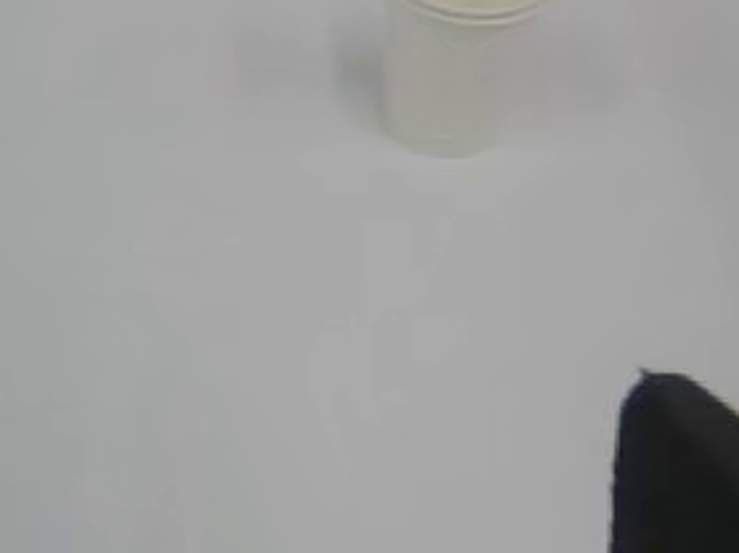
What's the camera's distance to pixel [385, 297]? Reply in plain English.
Approximately 52.2 centimeters.

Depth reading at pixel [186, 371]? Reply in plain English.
Around 48.6 centimeters.

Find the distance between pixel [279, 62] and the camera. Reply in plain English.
It's 62.5 centimeters away.

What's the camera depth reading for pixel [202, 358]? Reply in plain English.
The camera is 49.1 centimeters from pixel [202, 358].

